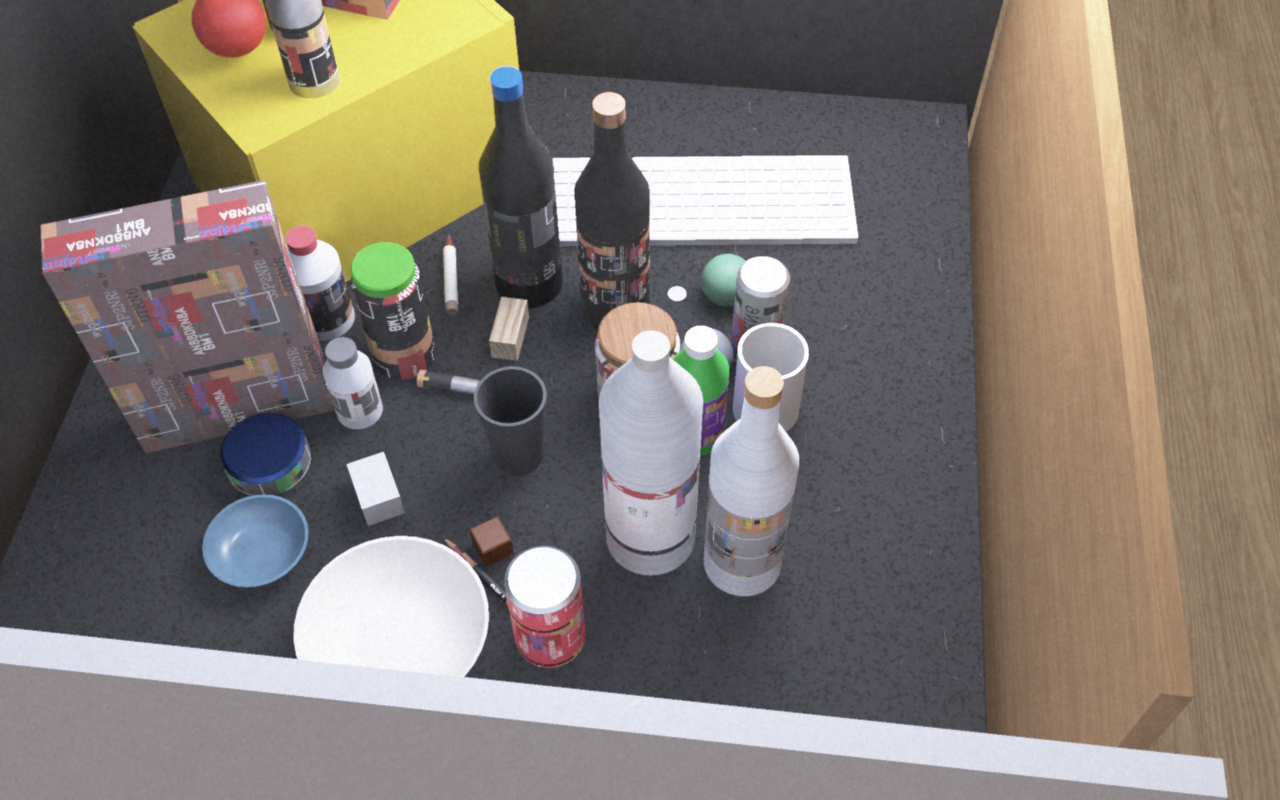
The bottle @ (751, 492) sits 1.13 m from the camera.
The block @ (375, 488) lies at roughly 1.32 m from the camera.
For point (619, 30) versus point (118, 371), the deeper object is point (619, 30).
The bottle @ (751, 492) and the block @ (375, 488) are 0.40 m apart.
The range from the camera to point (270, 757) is 0.80 m.
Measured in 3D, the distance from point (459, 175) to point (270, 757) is 0.86 m.
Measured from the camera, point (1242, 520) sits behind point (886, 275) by 0.60 m.
